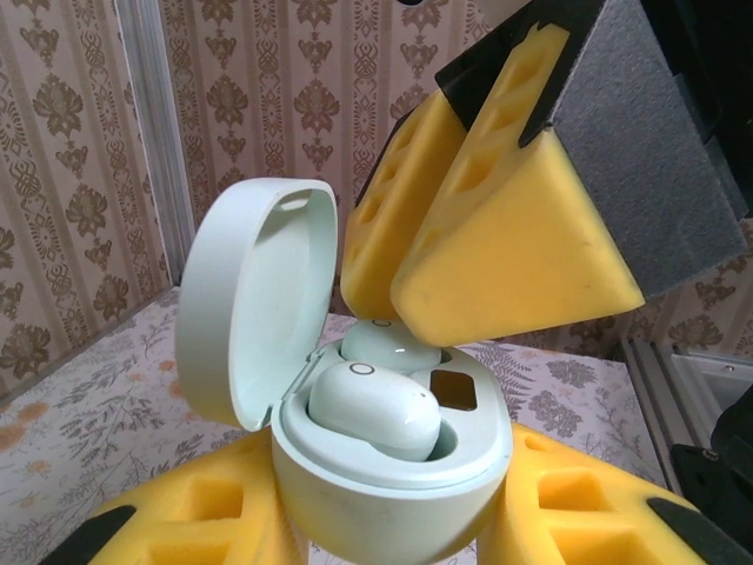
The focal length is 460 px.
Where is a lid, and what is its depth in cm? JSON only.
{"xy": [262, 258], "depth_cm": 9.8}
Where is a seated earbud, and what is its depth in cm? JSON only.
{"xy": [361, 400], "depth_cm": 7.7}
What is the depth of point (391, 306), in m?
0.11
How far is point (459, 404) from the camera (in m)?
0.09
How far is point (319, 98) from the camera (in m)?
0.64
